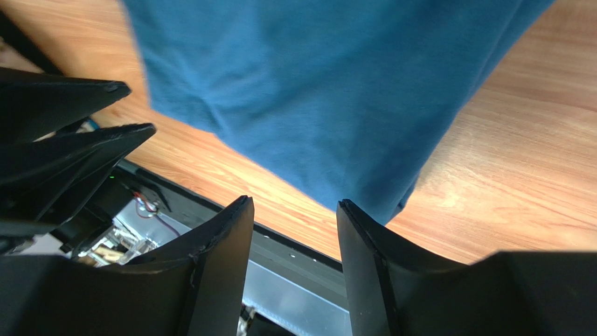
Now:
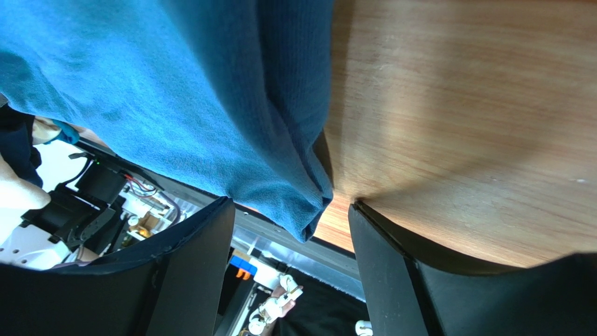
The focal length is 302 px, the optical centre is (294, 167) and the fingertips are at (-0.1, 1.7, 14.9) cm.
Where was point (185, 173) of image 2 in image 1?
[283, 173]
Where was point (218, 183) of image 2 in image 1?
[309, 186]
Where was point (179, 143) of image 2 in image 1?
[295, 145]
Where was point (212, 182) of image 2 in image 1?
[304, 184]
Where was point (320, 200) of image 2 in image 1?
[396, 203]
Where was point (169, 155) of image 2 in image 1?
[278, 155]
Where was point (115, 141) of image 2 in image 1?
[239, 136]
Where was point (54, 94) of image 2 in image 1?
[191, 98]
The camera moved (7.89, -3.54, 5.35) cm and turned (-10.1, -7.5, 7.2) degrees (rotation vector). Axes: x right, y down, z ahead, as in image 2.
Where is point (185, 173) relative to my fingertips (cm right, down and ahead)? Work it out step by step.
Match in image 1: (283, 173)
Lens distortion: small
Corrected for the turn = (283, 173) rotated by (10.1, 7.5, -7.2) degrees = (320, 118)
Shift in x = 320 − 185 = 135 px
Pixels from centre = 320 − 294 = 26 px
Depth = (focal length × move right − pixels from centre × move ahead) ÷ shift = (302 × 7.89 − 26 × 5.35) ÷ 135 = (2382.78 − 139.1) ÷ 135 = 2243.68 ÷ 135 = 16.6 cm
Right of the camera = (x − centre x) × depth ÷ focal length = (185 − 294) × 16.6 ÷ 302 = -6.0 cm
Down from the camera = (y − centre y) × depth ÷ focal length = (173 − 167) × 16.6 ÷ 302 = 0.3 cm
From the fingertips = (right, down, depth) − fingertips = (-6.0, 0.3, 16.6) − (-0.1, 1.7, 14.9) = (-5.9, -1.4, 1.7) cm
Would the fingertips close on that exact spot? no
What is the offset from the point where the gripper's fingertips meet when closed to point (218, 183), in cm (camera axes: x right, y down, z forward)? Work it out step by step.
Match in image 1: (309, 186)
Lens distortion: small
Corrected for the turn = (309, 186) rotated by (10.1, 7.5, -7.2) degrees = (348, 128)
Shift in x = 348 − 218 = 130 px
Pixels from centre = 348 − 294 = 54 px
Depth = (focal length × move right − pixels from centre × move ahead) ÷ shift = (302 × 7.89 − 54 × 5.35) ÷ 130 = (2382.78 − 288.9) ÷ 130 = 2093.88 ÷ 130 = 16.1 cm
Right of the camera = (x − centre x) × depth ÷ focal length = (218 − 294) × 16.1 ÷ 302 = -4.1 cm
Down from the camera = (y − centre y) × depth ÷ focal length = (183 − 167) × 16.1 ÷ 302 = 0.9 cm
From the fingertips = (right, down, depth) − fingertips = (-4.1, 0.9, 16.1) − (-0.1, 1.7, 14.9) = (-4.0, -0.8, 1.2) cm
Would the fingertips close on that exact spot? maybe
